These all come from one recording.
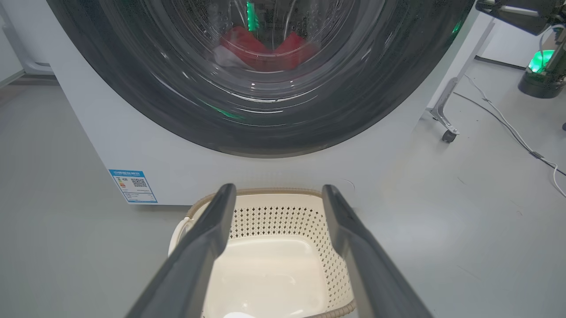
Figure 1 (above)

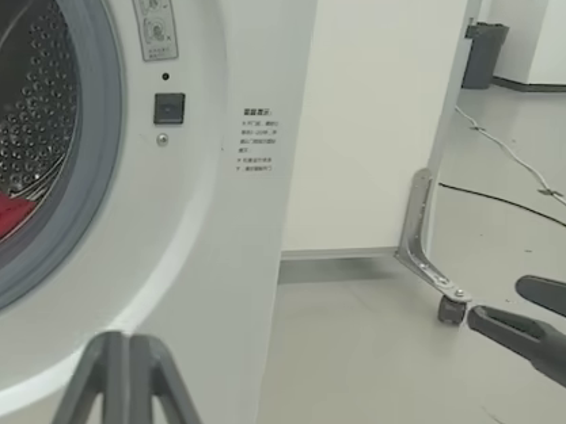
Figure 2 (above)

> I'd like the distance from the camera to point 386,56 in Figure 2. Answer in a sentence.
The depth is 112.5 cm.
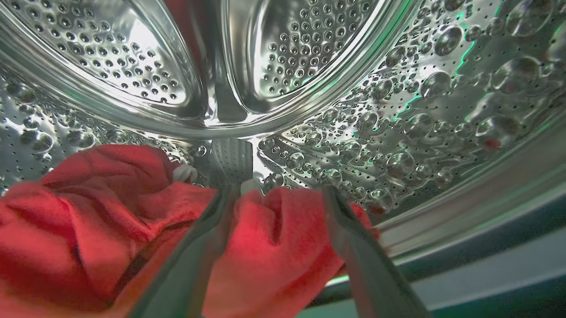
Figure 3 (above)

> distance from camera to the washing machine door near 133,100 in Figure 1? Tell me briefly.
28.7 cm or so.
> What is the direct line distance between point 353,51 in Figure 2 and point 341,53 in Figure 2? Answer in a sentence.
My estimate is 2.0 cm.
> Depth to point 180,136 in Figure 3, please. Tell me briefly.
30.2 cm or so.
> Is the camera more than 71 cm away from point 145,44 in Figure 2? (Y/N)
N
